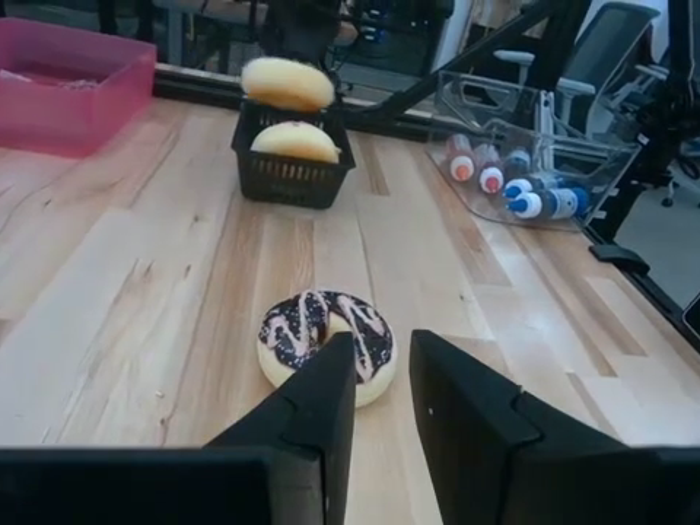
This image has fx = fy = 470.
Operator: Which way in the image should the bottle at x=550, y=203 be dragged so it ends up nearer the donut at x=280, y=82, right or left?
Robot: Left
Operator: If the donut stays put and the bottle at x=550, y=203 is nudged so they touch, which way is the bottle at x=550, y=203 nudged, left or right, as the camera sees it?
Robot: Left
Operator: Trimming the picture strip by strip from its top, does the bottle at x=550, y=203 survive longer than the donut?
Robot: Yes
